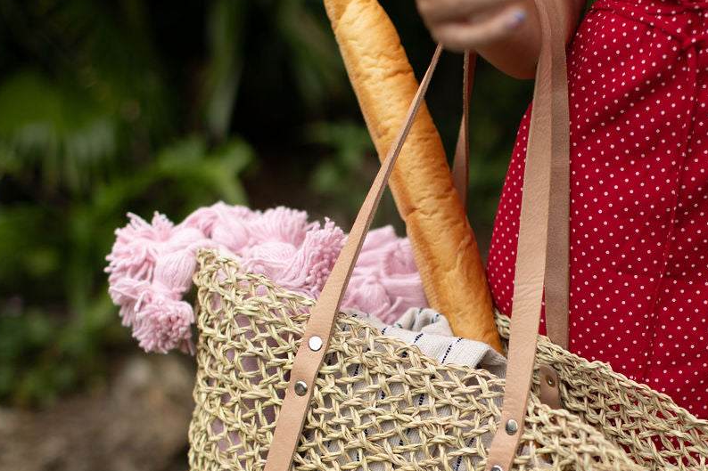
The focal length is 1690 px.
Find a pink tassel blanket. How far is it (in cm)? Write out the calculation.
Position in the image: (257, 249)
Edges: (109, 272), (413, 260)
Size in pixels = sqrt((413 - 109)^2 + (272 - 260)^2) = 304 px
True size: about 19.1 cm
Distance from the camera = focal length * true size / size in pixels = 1690 * 19.1 / 304 = 106.2 cm
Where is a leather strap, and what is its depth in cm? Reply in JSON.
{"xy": [513, 397], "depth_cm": 92.2}
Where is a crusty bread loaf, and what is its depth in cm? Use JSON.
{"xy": [413, 162], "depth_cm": 105.4}
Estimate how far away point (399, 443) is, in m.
0.952
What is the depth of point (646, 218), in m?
1.008
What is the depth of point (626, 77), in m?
1.001
